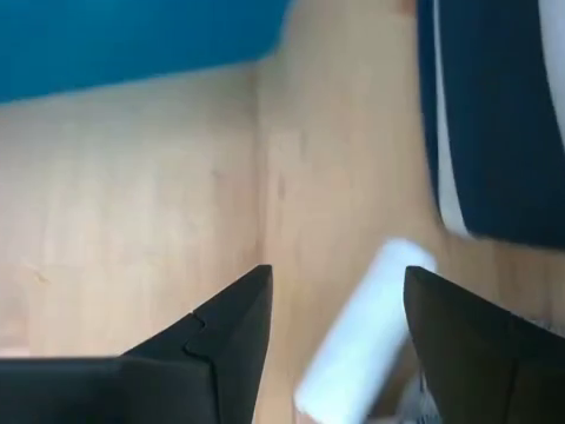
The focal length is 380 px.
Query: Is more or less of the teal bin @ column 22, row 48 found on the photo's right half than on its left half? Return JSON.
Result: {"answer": "less"}
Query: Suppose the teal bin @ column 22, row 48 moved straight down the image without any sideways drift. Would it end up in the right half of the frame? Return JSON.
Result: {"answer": "no"}
